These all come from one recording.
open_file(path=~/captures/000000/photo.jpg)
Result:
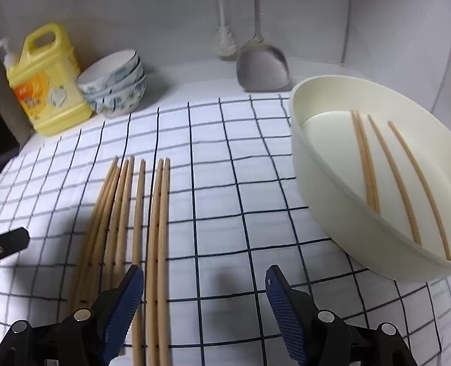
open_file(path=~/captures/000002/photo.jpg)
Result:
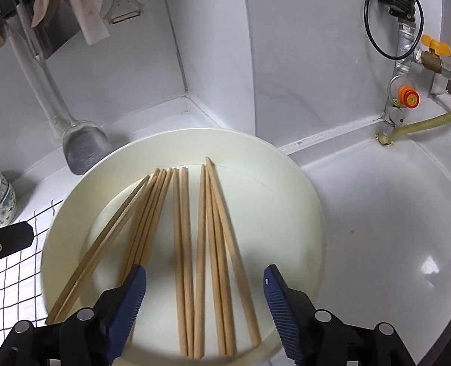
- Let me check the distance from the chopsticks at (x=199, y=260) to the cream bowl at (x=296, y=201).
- ~4.6 inches
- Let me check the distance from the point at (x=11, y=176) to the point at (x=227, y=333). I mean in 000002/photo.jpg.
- ~21.7 inches
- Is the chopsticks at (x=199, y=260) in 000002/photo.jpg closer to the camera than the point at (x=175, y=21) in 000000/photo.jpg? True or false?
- true
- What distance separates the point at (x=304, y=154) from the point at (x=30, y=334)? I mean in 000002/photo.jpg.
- ~13.6 inches
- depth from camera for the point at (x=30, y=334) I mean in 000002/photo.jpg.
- ~1.7 inches
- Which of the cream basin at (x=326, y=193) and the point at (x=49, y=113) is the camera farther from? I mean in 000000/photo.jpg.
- the point at (x=49, y=113)
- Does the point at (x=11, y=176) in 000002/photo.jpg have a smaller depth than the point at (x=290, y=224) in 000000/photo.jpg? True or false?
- false
